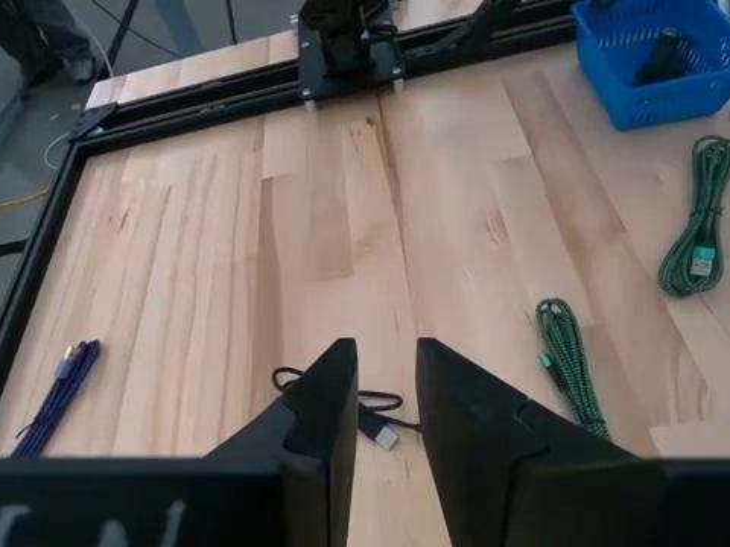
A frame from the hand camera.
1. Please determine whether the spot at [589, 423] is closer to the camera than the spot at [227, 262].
yep
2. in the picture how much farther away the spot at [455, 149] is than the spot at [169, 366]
8.6 centimeters
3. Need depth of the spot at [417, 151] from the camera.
51.8 centimeters
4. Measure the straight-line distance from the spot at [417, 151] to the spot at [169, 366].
32.3 centimeters
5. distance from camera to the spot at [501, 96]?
54.3 centimeters
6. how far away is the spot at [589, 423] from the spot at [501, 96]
36.3 centimeters
